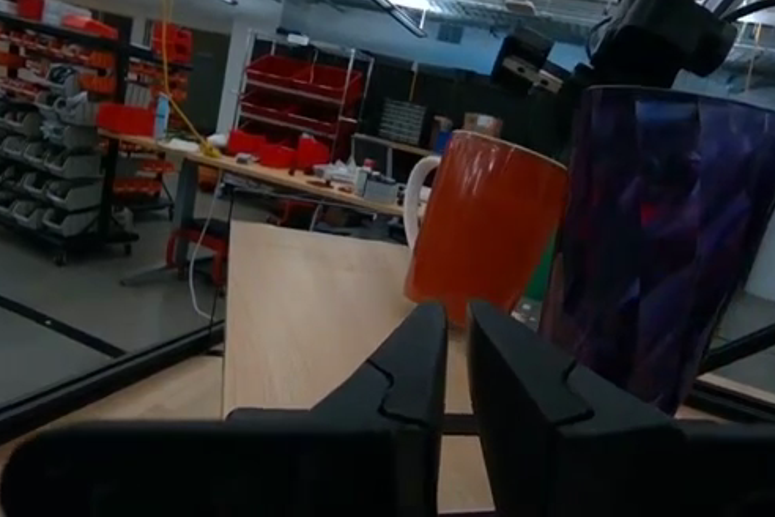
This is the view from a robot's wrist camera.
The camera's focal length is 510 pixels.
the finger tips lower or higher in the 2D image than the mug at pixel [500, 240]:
Lower.
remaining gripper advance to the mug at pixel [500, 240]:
230 millimeters.
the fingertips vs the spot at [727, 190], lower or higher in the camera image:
Lower.
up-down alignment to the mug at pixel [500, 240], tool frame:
Down: 64 millimeters.
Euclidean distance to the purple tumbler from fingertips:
106 millimeters.
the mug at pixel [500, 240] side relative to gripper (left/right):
Right.
